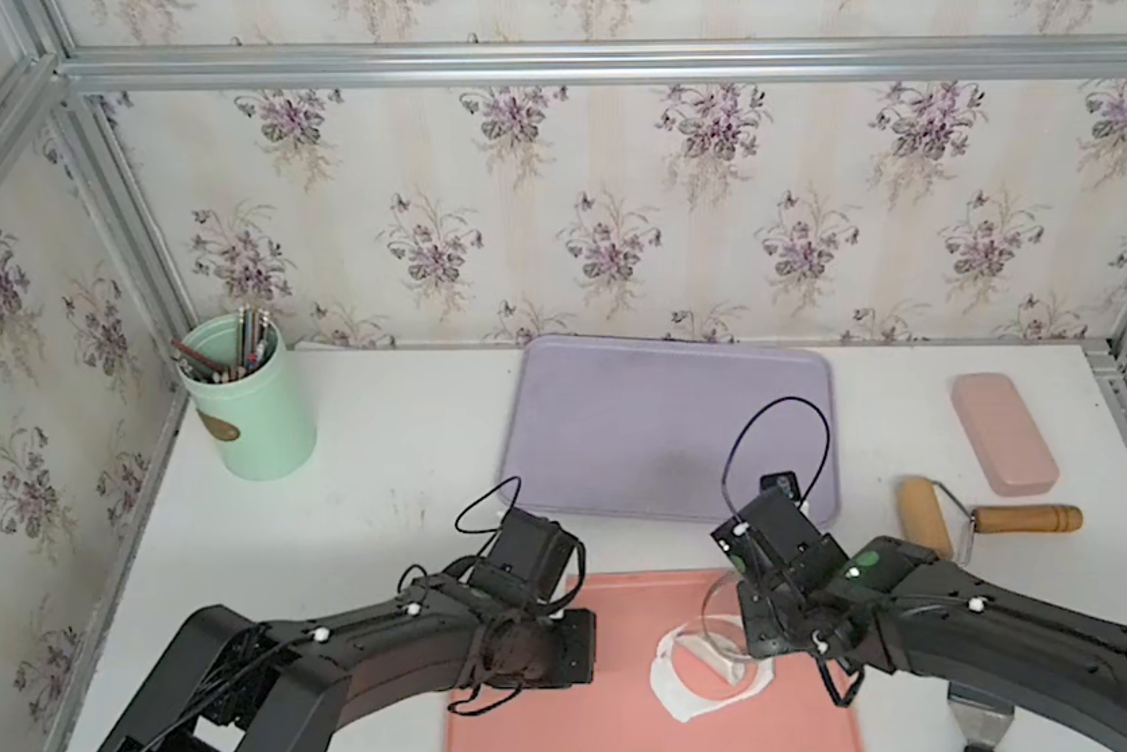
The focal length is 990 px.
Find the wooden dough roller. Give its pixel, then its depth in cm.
(987, 516), 104.0 cm
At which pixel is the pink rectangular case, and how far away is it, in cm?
(1012, 451), 110.8 cm
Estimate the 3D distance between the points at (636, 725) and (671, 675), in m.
0.058
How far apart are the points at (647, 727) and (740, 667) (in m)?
0.104
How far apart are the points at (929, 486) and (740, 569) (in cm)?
42.1
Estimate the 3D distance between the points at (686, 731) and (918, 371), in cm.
55.5
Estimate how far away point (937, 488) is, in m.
1.071
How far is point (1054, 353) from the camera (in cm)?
125.2
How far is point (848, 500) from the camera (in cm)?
107.4
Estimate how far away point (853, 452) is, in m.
1.137
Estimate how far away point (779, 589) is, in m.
0.709
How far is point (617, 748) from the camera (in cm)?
90.6
